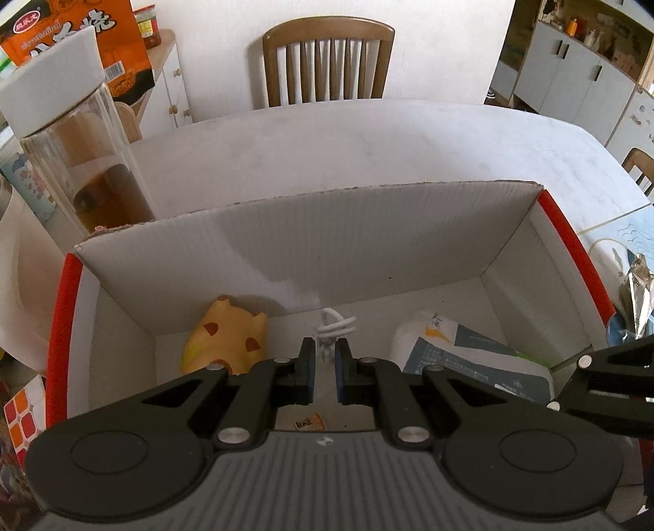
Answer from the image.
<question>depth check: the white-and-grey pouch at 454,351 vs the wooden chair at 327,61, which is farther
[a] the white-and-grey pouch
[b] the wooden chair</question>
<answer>b</answer>
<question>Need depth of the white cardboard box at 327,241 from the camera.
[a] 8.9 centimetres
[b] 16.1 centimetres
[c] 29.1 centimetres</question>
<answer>b</answer>
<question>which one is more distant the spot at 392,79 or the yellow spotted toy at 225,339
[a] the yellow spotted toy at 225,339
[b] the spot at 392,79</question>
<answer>b</answer>
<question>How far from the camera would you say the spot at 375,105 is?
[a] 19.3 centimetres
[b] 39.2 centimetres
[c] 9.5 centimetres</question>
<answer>b</answer>
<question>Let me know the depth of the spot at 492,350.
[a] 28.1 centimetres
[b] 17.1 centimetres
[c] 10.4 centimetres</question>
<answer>b</answer>
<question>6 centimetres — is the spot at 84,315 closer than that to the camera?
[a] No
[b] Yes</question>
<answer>a</answer>
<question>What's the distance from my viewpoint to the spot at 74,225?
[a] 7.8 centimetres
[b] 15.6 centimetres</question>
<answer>b</answer>
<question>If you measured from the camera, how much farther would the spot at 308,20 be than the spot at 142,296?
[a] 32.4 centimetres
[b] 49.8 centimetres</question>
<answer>b</answer>
